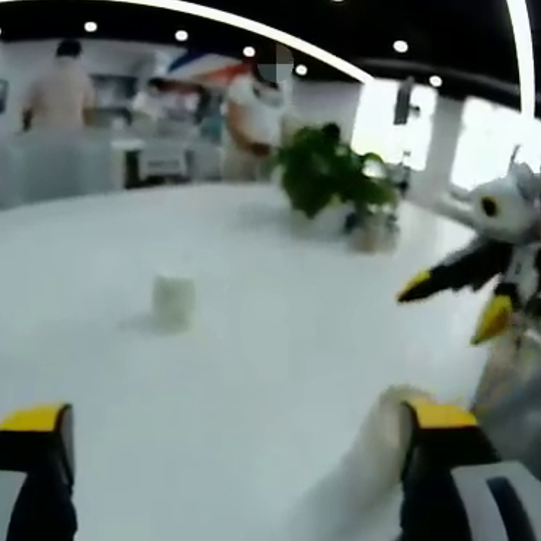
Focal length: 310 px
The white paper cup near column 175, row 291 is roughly 2.2 inches across.
